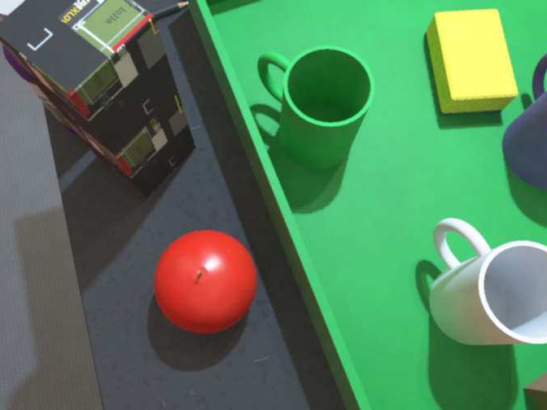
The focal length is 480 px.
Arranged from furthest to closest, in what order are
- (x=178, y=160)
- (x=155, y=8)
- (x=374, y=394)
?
(x=155, y=8) → (x=178, y=160) → (x=374, y=394)

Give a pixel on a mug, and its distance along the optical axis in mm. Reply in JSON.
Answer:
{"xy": [321, 98], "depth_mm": 465}

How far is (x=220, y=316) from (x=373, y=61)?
299 mm

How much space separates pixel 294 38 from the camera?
498mm

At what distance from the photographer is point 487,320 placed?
1.087 ft

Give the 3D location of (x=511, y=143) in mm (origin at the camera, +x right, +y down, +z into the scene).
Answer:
(218, -56, 451)

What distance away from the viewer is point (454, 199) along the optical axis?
45.2 cm

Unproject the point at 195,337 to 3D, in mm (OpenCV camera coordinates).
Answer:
(-67, 114, 413)

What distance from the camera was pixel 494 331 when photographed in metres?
0.334

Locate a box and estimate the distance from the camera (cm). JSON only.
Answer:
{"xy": [105, 81], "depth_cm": 28.1}

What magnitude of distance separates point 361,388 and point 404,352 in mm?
92

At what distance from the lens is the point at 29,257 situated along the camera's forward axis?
1.119 metres

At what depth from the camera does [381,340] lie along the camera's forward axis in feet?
1.359

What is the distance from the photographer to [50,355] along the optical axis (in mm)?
1058

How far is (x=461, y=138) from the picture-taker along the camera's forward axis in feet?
1.544

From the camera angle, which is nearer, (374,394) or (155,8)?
(374,394)

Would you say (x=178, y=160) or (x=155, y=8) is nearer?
(x=178, y=160)

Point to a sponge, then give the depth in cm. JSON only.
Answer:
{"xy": [470, 63], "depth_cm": 45.4}

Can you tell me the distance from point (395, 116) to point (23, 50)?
1.088ft

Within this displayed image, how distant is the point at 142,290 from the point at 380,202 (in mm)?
229
